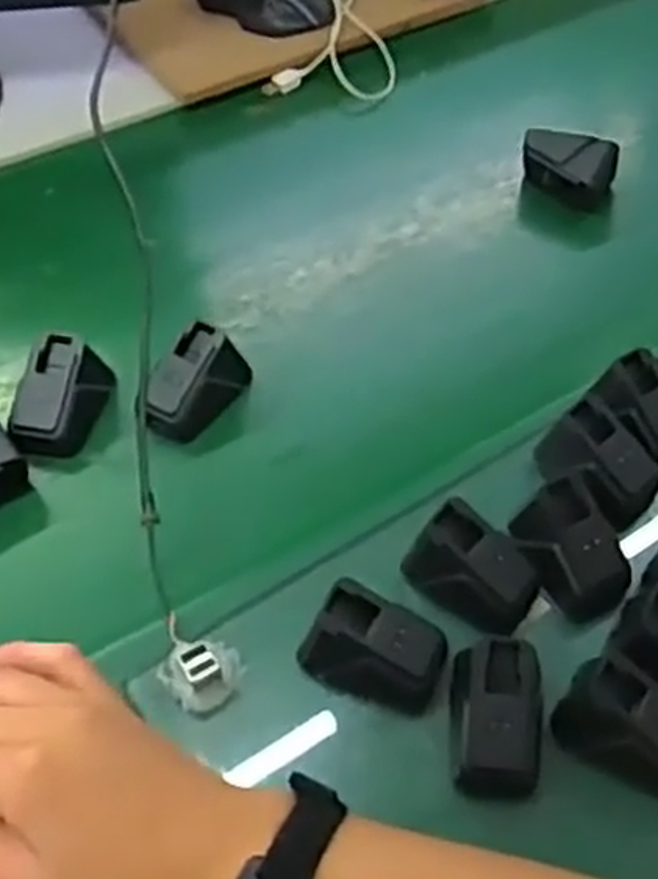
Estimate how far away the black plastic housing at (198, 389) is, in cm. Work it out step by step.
Edge pixels: (232, 343), (148, 426)
Actual size ≈ 6.9 cm
Apparent size = √((232 - 148)² + (426 - 343)²) = 118 px
Focal length ≈ 1050 px
Distance = focal length · actual size / apparent size = 1050 · 6.9 / 118 = 61.4 cm
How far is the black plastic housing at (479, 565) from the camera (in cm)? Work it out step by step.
Edge pixels: (421, 530), (527, 614)
Actual size ≈ 6.9 cm
Apparent size = √((527 - 421)² + (614 - 530)²) = 135 px
Distance = focal length · actual size / apparent size = 1050 · 6.9 / 135 = 53.7 cm
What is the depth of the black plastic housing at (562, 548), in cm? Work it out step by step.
Edge pixels: (538, 491), (611, 610)
Actual size ≈ 7.3 cm
Apparent size = √((611 - 538)² + (610 - 491)²) = 140 px
Distance = focal length · actual size / apparent size = 1050 · 7.3 / 140 = 54.8 cm
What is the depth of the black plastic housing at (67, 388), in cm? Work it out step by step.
Edge pixels: (79, 338), (31, 455)
Actual size ≈ 7.3 cm
Apparent size = √((79 - 31)² + (455 - 338)²) = 126 px
Distance = focal length · actual size / apparent size = 1050 · 7.3 / 126 = 60.8 cm
